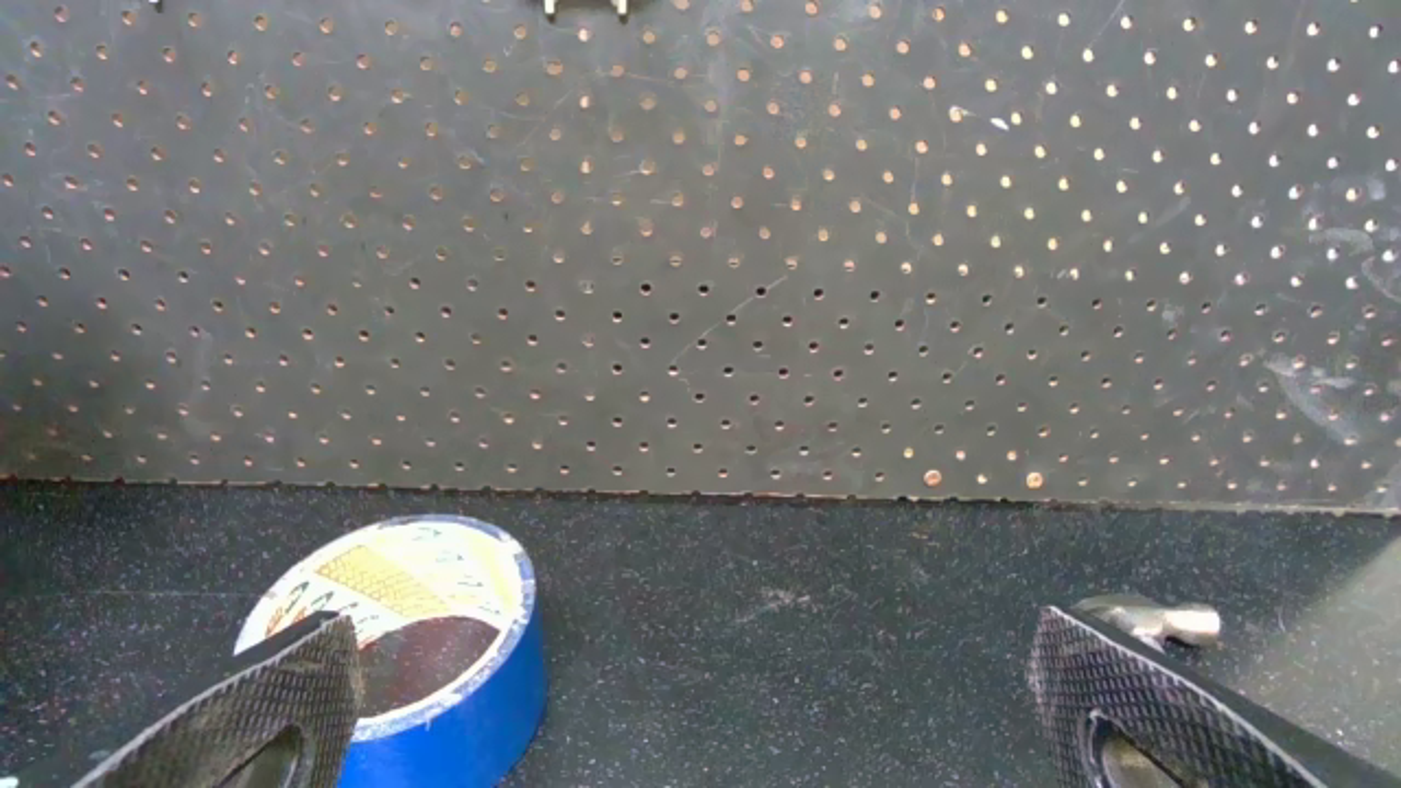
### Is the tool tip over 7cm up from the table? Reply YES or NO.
YES

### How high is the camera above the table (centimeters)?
The camera is at 22.6cm.

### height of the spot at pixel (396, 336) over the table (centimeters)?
It's 7.8cm up.

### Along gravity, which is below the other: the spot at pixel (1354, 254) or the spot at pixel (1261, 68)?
It's the spot at pixel (1354, 254).

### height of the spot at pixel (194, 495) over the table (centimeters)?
It's 0.0cm up.

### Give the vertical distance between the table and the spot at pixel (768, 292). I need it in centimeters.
Its height is 10.3cm.

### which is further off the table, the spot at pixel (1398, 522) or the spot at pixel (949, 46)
It's the spot at pixel (949, 46).

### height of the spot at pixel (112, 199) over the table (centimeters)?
Its height is 13.5cm.

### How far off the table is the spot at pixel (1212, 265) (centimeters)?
It's 12.0cm up.

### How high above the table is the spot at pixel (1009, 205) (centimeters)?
Its height is 14.3cm.

